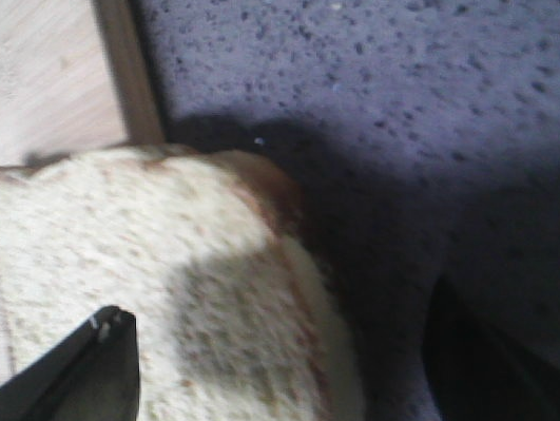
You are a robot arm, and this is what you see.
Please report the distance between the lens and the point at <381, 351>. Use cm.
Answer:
approx. 14.0 centimeters
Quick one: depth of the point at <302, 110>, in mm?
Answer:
approx. 144 millimeters
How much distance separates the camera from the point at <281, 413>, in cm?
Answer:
approx. 12.1 centimeters
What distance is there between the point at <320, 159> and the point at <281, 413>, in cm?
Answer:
approx. 6.5 centimeters
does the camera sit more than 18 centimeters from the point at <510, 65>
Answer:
no
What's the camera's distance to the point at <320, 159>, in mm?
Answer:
approx. 143 millimeters
